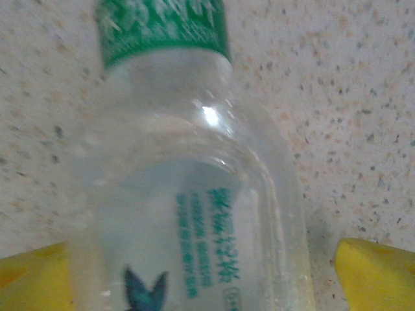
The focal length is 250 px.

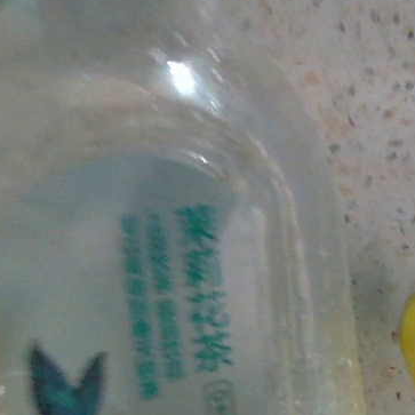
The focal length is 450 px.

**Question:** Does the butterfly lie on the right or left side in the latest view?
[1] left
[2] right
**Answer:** [1]

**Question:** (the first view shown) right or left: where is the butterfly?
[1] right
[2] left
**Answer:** [2]

